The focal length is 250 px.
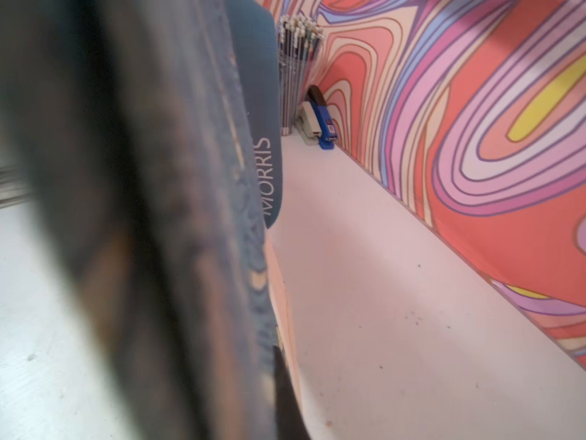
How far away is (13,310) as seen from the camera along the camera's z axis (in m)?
0.24

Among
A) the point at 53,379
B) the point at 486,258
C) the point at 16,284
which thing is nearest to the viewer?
the point at 53,379

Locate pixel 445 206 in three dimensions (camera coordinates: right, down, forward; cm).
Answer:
(30.1, -2.5, 53.3)

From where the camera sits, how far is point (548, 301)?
48.1cm

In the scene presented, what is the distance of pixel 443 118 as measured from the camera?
1.575ft

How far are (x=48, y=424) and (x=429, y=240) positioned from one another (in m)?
0.60

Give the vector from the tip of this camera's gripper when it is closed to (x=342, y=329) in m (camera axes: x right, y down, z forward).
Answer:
(0.077, 0.092, 0.260)

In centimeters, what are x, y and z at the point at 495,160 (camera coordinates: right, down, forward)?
(33.4, -9.2, 45.4)

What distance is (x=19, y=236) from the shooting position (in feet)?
0.93

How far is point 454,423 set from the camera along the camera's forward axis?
0.34m

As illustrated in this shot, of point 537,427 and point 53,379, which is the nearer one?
point 53,379

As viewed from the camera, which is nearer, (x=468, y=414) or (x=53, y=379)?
(x=53, y=379)

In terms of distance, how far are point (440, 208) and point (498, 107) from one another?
0.605 feet

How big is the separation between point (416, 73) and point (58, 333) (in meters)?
0.65

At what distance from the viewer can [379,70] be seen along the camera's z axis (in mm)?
518

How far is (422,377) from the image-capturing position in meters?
0.35

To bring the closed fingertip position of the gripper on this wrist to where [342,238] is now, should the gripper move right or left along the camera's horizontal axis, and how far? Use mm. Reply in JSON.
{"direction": "right", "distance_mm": 95}

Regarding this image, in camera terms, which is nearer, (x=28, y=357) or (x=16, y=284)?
(x=28, y=357)

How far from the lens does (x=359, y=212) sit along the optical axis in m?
0.50

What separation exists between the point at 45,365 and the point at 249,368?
1.005ft

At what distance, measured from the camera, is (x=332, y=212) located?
1.557 feet

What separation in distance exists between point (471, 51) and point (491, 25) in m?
0.03

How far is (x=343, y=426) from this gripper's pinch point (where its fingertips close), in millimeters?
269

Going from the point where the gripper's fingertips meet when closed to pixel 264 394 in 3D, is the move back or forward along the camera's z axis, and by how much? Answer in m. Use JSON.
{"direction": "back", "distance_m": 0.023}

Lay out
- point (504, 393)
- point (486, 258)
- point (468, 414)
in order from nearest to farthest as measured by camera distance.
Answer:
point (468, 414)
point (504, 393)
point (486, 258)

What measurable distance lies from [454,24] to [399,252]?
13.88 inches

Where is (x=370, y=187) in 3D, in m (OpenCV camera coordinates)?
(0.162, -0.066, 0.551)
